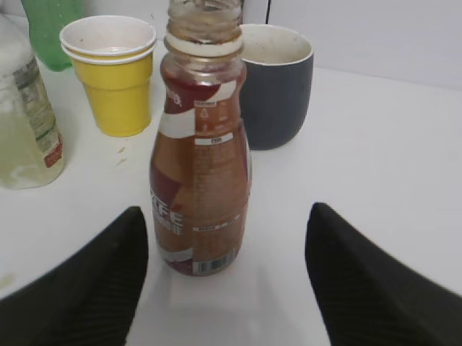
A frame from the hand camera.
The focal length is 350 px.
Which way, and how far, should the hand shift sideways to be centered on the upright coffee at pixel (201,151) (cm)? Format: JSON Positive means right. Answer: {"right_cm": -1.2}
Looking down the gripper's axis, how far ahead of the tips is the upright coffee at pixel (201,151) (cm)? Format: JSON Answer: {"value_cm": 4.5}
